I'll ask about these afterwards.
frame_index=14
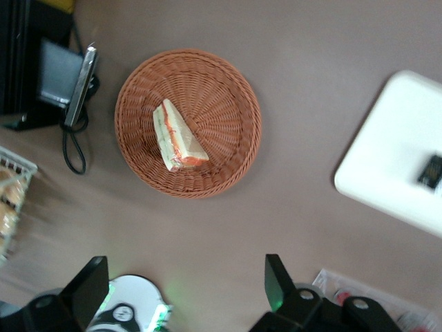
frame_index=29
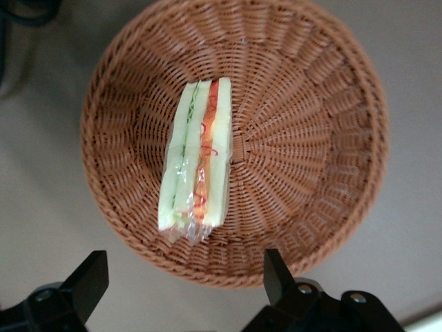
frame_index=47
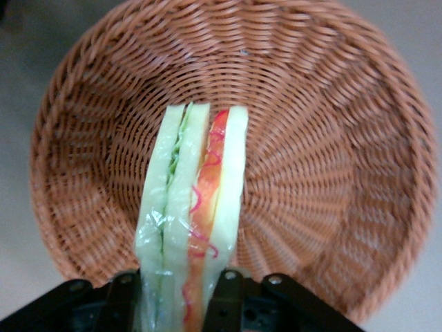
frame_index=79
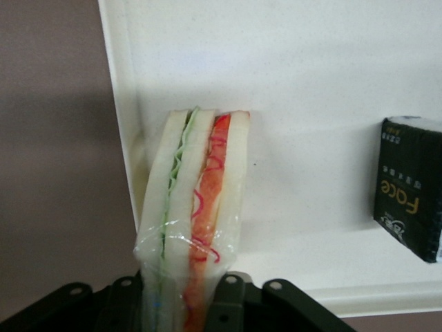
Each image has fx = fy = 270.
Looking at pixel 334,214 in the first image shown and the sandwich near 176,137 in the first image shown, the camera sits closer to the sandwich near 176,137 in the first image shown.
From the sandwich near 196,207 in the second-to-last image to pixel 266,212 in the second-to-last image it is 4.8 inches.
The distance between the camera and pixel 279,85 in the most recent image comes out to 6.6 inches.
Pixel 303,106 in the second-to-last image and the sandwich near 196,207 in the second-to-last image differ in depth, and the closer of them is the sandwich near 196,207 in the second-to-last image.
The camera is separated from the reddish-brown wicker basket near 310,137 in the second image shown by 11.5 inches.
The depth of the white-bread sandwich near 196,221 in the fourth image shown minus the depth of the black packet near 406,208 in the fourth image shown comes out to -1.4 inches.
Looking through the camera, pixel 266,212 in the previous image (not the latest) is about 9.4 inches away.
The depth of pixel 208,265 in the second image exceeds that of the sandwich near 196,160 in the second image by 3.3 inches.
